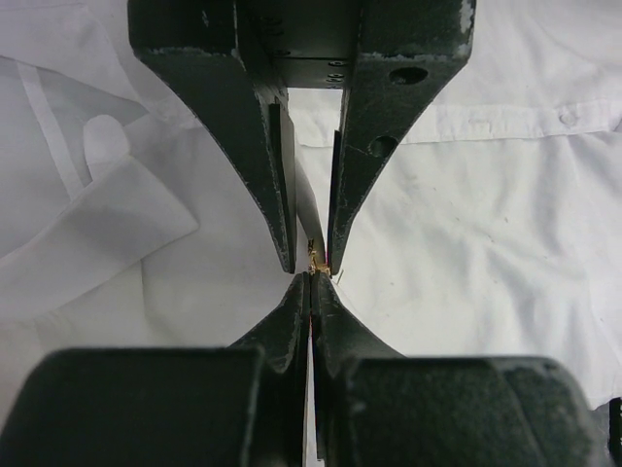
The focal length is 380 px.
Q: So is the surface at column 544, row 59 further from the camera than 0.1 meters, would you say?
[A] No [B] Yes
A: [B]
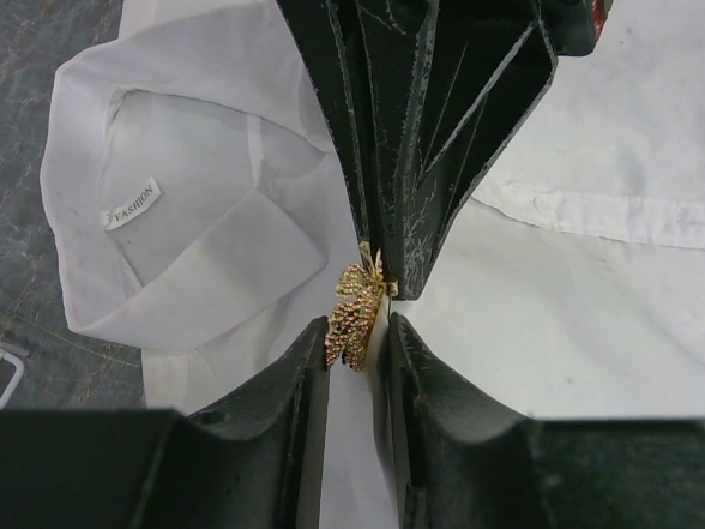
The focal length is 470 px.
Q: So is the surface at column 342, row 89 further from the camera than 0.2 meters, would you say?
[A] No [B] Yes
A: [A]
